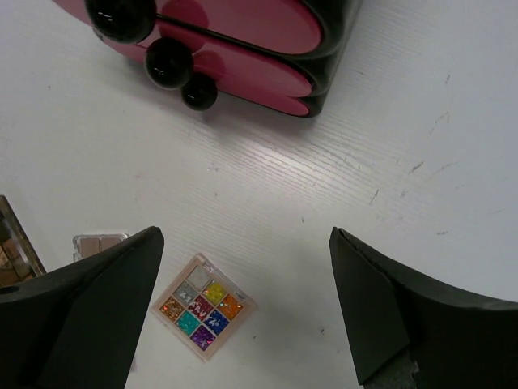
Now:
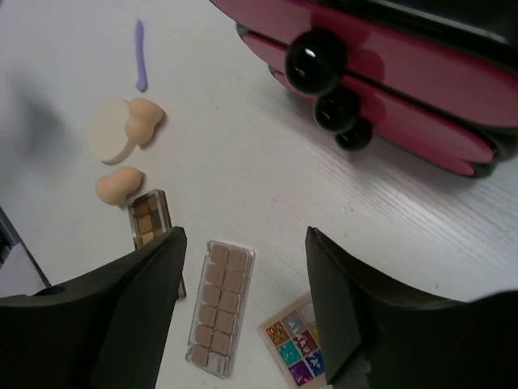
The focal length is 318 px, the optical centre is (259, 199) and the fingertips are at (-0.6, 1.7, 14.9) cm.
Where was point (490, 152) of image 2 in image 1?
[309, 85]
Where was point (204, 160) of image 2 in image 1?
[47, 150]
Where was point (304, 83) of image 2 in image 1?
[117, 31]
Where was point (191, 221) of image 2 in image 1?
[47, 221]
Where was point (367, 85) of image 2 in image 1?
[193, 33]
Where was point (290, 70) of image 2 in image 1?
[94, 17]
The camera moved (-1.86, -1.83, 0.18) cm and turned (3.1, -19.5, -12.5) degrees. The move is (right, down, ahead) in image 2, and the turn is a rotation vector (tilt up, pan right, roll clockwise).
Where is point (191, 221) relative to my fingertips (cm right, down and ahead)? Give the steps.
Match in image 1: (47, 221)
Lens distortion: small
Without the rotation = (47, 221) rotated by (-3.1, 19.5, 12.5) degrees = (176, 205)
Shift in y = 205 - 221 = -16 px
Pixels from centre = 205 - 199 = 6 px
Depth = (focal length * move down - pixels from centre * move ahead) / shift = (318 * (-1.83) - 6 * 0.18) / (-16) = (-581.94 - 1.08) / (-16) = -583.02 / (-16) = 36.4 cm
Right of the camera = (x - centre x) * depth / focal length = (191 - 259) * 36.4 / 318 = -7.8 cm
Down from the camera = (y - centre y) * depth / focal length = (221 - 199) * 36.4 / 318 = 2.5 cm
Offset = (right, down, depth) - fingertips = (-7.8, 2.5, 36.4) - (-0.6, 1.7, 14.9) = (-7.2, 0.8, 21.5) cm
Is that point where the fingertips would close? no
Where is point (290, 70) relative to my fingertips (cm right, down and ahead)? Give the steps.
Match in image 1: (94, 17)
Lens distortion: small
Without the rotation = (94, 17) rotated by (-3.1, 19.5, 12.5) degrees = (252, 37)
Shift in x = 252 - 290 = -38 px
Pixels from centre = 252 - 259 = -7 px
Depth = (focal length * move right - pixels from centre * move ahead) / shift = (318 * (-1.86) - (-7) * 0.18) / (-38) = (-591.48 - (-1.26)) / (-38) = -590.22 / (-38) = 15.5 cm
Right of the camera = (x - centre x) * depth / focal length = (290 - 259) * 15.5 / 318 = 1.5 cm
Down from the camera = (y - centre y) * depth / focal length = (70 - 199) * 15.5 / 318 = -6.3 cm
Offset = (right, down, depth) - fingertips = (1.5, -6.3, 15.5) - (-0.6, 1.7, 14.9) = (2.1, -8.0, 0.6) cm
Is that point where the fingertips would close? no
